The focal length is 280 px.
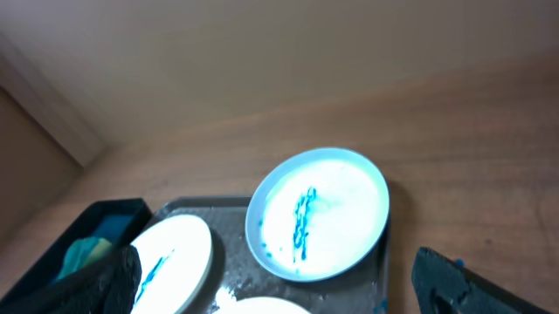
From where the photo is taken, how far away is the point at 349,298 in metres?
0.281

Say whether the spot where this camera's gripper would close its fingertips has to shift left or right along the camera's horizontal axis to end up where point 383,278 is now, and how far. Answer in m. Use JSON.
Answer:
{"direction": "right", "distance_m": 0.104}

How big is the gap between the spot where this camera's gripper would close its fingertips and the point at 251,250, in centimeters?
26.4

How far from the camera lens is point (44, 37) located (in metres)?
0.732

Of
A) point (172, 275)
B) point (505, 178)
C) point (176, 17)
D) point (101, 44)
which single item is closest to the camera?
point (505, 178)

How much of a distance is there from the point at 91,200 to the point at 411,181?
73.4 cm

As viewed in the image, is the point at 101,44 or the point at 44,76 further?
the point at 44,76

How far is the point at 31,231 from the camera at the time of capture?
711mm

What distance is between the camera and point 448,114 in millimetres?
429

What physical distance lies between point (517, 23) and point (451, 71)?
10.7 cm

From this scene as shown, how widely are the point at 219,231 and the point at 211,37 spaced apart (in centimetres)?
40.7

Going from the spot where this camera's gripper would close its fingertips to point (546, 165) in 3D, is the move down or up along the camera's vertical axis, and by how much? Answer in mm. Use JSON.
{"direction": "up", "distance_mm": 25}

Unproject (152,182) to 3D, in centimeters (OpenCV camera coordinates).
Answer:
(-28.6, 6.2, 65.0)

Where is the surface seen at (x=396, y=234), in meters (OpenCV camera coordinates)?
(0.133, 0.088, 0.315)

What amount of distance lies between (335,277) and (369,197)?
0.339ft

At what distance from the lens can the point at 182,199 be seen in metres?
0.513

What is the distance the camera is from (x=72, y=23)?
2.218ft

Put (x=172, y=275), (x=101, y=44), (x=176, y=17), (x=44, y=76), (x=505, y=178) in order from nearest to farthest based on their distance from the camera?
(x=505, y=178) < (x=172, y=275) < (x=176, y=17) < (x=101, y=44) < (x=44, y=76)

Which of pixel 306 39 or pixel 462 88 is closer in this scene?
pixel 462 88

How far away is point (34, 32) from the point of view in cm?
73.0

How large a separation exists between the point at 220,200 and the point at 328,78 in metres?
0.330

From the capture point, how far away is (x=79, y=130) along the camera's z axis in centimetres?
94.8

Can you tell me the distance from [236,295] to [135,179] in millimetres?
484

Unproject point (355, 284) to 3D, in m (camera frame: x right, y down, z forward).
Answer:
(0.080, 0.132, 0.289)

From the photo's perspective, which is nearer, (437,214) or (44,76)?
(437,214)

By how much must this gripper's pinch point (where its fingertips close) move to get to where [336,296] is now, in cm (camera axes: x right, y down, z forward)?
(6.1, 10.9, 19.2)

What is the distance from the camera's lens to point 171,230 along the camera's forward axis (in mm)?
454
